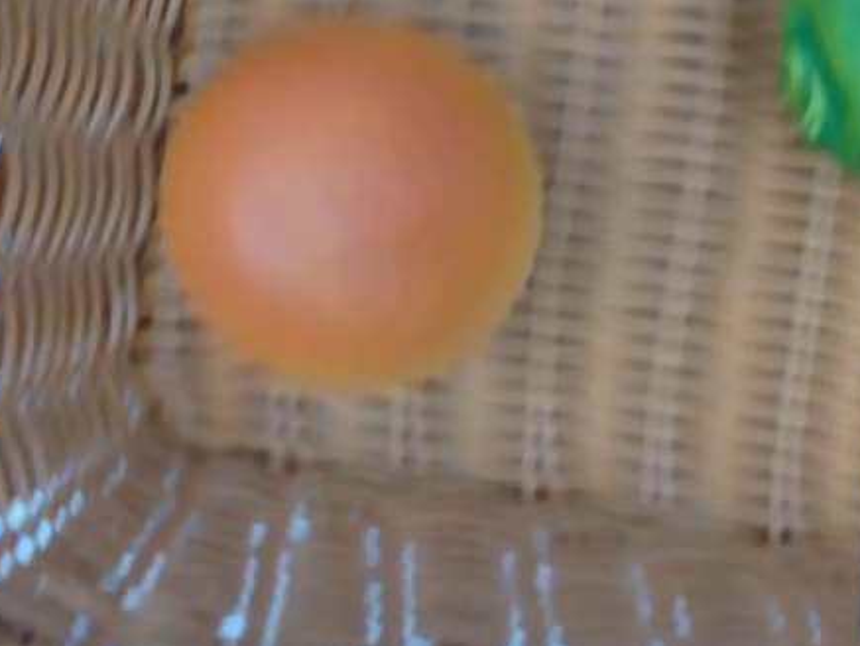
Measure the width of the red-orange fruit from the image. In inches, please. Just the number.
2.4
